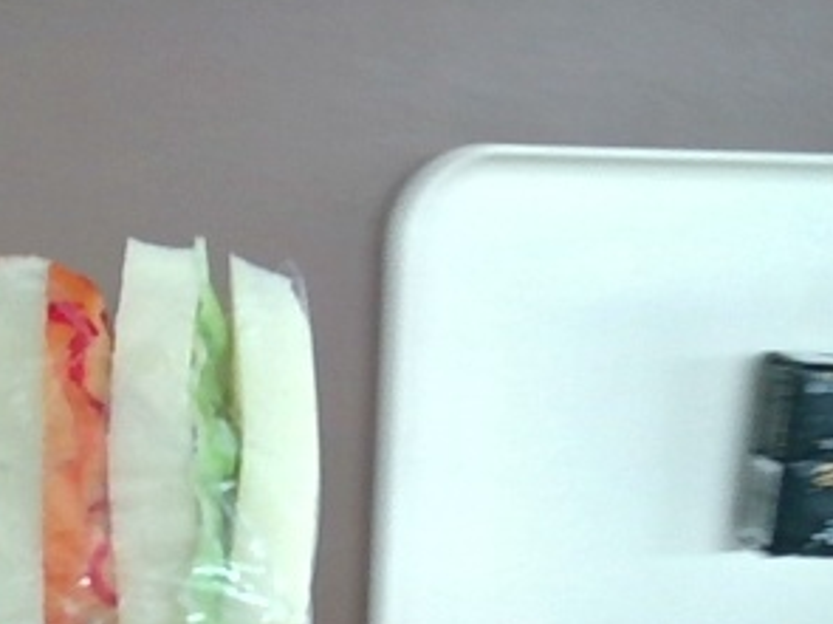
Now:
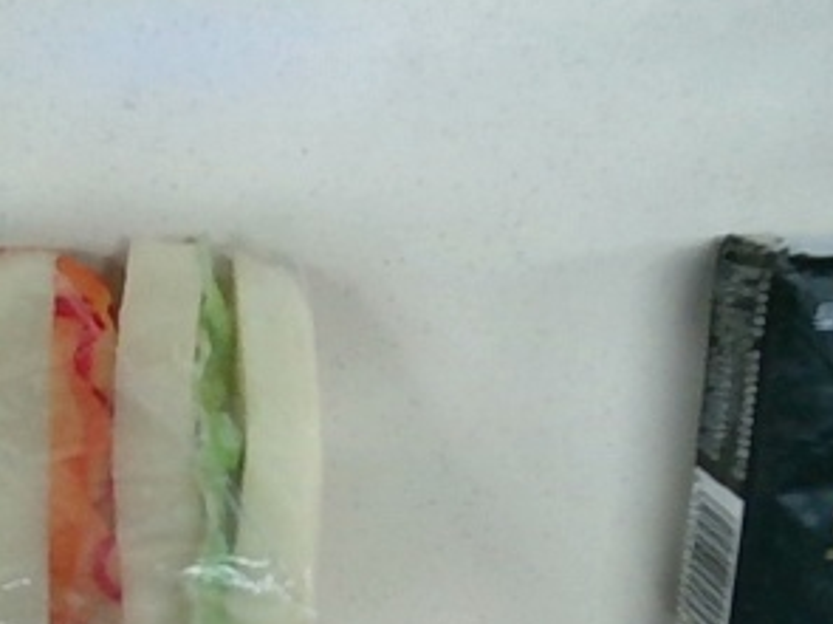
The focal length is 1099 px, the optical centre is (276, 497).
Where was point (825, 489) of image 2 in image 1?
[813, 460]
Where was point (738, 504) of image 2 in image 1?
[779, 467]
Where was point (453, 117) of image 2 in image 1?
[653, 296]
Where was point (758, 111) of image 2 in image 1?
[785, 297]
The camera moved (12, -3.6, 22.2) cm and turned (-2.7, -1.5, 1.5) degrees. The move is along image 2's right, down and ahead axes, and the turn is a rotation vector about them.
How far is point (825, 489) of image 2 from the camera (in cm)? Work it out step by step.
In image 1: (813, 460)
Lens distortion: small
With the camera's turn undone = (813, 460) rotated by (2.7, 1.5, -1.5) degrees = (849, 393)
Disparity in y = 393 − 489 = -96 px
Pixels from centre = 393 − 497 = -104 px
Depth = (focal length × move down − pixels from centre × move ahead) / disparity = (1099 × (-3.6) − (-104) × 22.2) / (-96) = (-3956.4 − (-2308.8)) / (-96) = -1647.6 / (-96) = 17.2 cm
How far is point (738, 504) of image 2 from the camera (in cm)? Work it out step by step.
In image 1: (779, 467)
Lens distortion: small
With the camera's turn undone = (779, 467) rotated by (2.7, 1.5, -1.5) degrees = (814, 401)
Disparity in y = 401 − 504 = -103 px
Pixels from centre = 401 − 497 = -96 px
Depth = (focal length × move down − pixels from centre × move ahead) / disparity = (1099 × (-3.6) − (-96) × 22.2) / (-103) = (-3956.4 − (-2131.2)) / (-103) = -1825.2 / (-103) = 17.7 cm
